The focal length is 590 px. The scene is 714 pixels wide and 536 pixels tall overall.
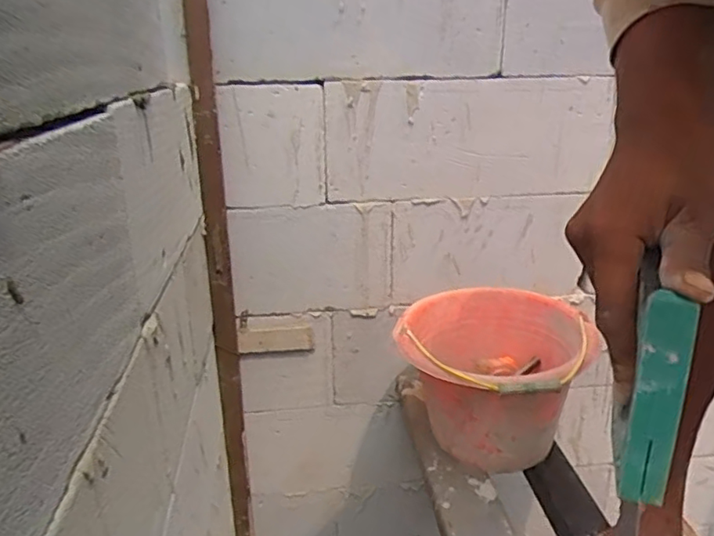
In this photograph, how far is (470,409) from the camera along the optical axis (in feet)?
2.644

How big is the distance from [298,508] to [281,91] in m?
0.869

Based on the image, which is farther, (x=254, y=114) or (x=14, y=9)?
(x=254, y=114)

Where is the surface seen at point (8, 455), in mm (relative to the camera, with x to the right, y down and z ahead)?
(-171, 92, 287)

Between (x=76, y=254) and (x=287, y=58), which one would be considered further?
(x=287, y=58)

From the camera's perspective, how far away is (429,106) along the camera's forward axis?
39.47 inches

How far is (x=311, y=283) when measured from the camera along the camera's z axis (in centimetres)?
108.7

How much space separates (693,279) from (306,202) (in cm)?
81.6

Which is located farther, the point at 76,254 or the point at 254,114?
the point at 254,114

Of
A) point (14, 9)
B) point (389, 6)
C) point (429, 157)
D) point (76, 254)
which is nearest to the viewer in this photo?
point (14, 9)

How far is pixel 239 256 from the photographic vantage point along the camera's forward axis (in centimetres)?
103.7

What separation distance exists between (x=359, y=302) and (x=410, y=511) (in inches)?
20.70

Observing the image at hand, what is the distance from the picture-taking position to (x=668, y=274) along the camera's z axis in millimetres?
276

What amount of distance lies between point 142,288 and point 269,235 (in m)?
0.480

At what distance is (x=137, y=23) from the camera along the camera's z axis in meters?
0.613

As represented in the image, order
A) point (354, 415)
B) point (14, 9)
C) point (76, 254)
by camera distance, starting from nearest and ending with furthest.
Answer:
point (14, 9) < point (76, 254) < point (354, 415)

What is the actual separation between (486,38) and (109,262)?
0.756 m

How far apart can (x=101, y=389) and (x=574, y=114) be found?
0.914 m

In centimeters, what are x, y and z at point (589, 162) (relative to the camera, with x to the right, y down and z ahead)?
(42.5, -19.3, 107.4)

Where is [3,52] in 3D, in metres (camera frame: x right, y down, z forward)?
(-0.187, -0.114, 0.311)

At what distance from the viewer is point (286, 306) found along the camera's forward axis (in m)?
1.094

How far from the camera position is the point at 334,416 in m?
1.187

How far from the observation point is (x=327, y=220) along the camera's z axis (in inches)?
41.26
